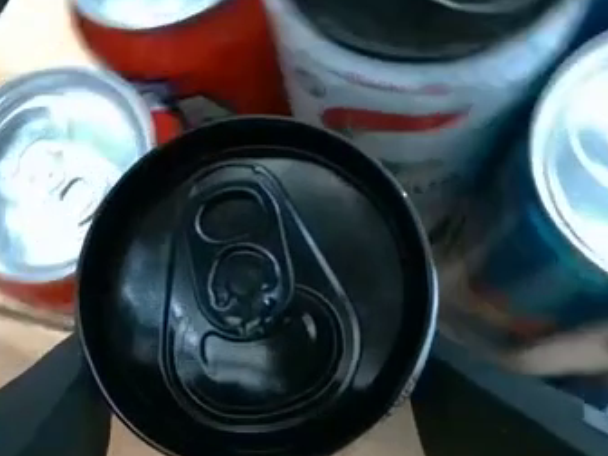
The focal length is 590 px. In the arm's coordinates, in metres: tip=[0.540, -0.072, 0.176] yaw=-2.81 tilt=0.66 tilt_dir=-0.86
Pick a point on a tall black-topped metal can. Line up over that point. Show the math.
Tall black-topped metal can: at (252, 294)
Going straight down, the gripper lands at: (276, 349)
Error right in the picture ≈ 0.000 m
Error up in the picture ≈ 0.007 m
Picture right, in the arm's axes = (cos(yaw), sin(yaw)) = (cos(-2.81), sin(-2.81)) = (-0.946, -0.326)
Picture up, in the arm's axes = (-sin(yaw), cos(yaw)) = (0.326, -0.946)
Move = error right × picture right + error up × picture up = 0.000 × (-0.946, -0.326) + 0.007 × (0.326, -0.946) = (0.002, -0.007) m
New position = tip + move = (0.540, -0.072) + (0.002, -0.007) = (0.542, -0.079) m
Distance to move = √(0.002² + (-0.007)²) = 0.007 m
Lined up before the move (within 0.02 m)? 0.007 < 0.02, so yes
